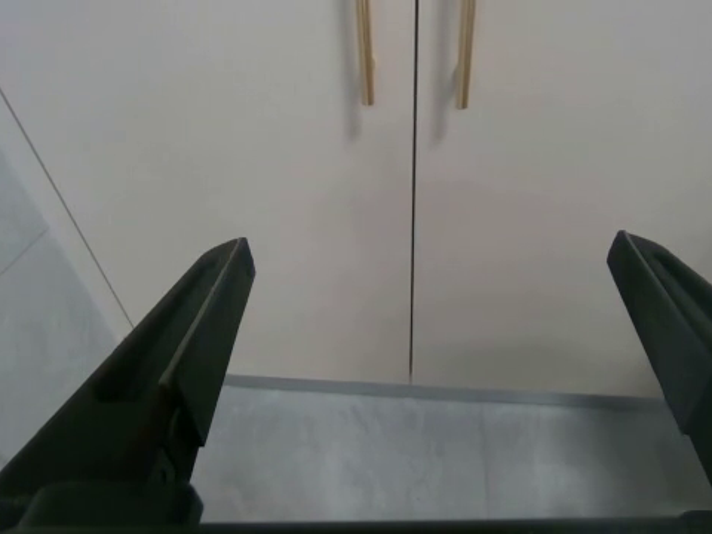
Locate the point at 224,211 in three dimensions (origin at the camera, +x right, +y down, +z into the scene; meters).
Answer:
(-0.138, -0.059, 0.525)

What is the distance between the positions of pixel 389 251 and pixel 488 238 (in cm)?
10.8

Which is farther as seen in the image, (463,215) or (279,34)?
(463,215)

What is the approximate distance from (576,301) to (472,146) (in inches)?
9.60

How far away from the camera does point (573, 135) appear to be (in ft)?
1.371

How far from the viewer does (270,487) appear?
0.718m

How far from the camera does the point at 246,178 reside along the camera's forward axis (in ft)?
1.619

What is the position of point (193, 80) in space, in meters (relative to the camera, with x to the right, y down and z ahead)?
(-0.140, -0.161, 0.432)

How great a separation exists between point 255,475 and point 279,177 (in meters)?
0.475

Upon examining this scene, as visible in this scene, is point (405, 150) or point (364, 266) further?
point (364, 266)

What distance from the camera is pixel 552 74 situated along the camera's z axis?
1.268 ft

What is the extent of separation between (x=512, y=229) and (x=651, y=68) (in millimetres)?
187

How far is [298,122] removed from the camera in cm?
44.5

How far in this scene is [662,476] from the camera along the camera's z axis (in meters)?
0.682

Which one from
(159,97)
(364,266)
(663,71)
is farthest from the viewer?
(364,266)

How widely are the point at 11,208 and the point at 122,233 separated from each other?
0.115m

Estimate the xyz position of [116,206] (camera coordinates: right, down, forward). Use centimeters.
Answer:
(-25.7, -6.5, 54.2)

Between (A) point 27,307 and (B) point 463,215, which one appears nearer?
(B) point 463,215

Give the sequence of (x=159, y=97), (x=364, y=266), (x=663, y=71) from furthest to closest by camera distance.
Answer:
1. (x=364, y=266)
2. (x=159, y=97)
3. (x=663, y=71)

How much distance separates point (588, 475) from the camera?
694 mm

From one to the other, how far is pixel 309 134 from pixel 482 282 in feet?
0.829

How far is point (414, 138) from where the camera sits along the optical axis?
1.453ft

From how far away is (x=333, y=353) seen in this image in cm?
66.8
